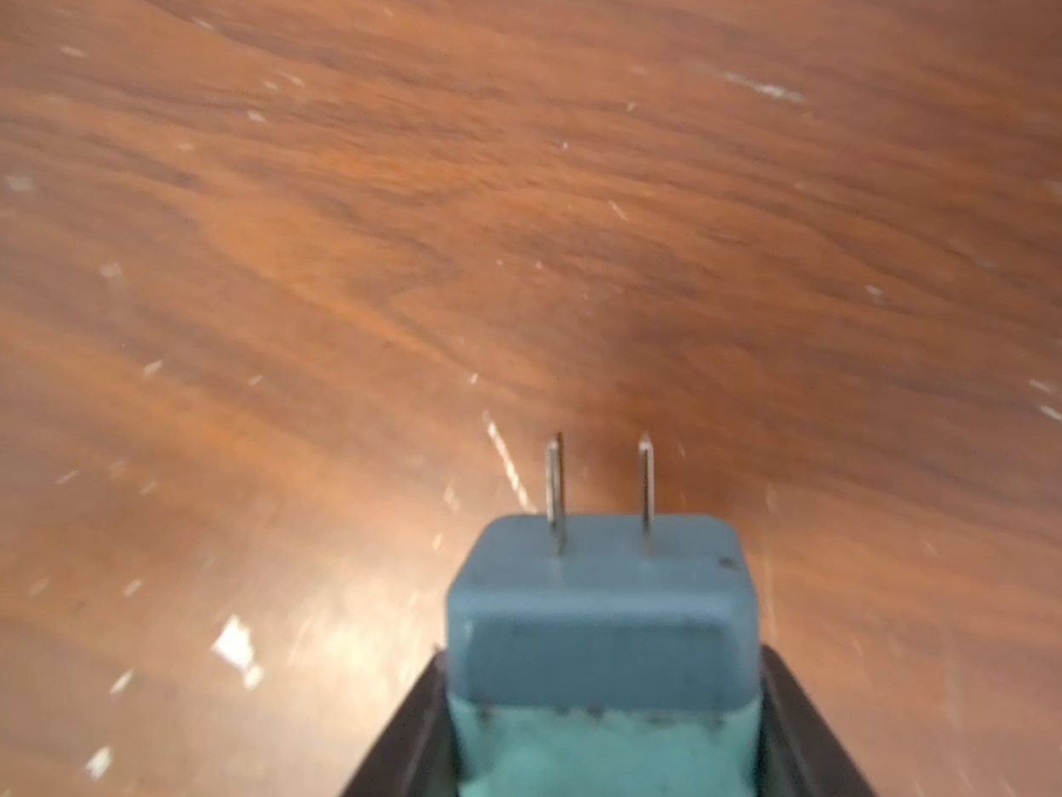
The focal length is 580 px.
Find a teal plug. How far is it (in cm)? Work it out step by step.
Position in the image: (602, 611)
Edge pixels: (446, 653), (759, 653)
Apparent span = 759 − 446 = 313 px
Real span ≈ 3.6 cm
Distance = focal length × real span / apparent span = 580 × 3.6 / 313 = 6.7 cm
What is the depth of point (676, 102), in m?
0.115
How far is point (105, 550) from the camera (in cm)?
14.4
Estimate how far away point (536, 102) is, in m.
0.119
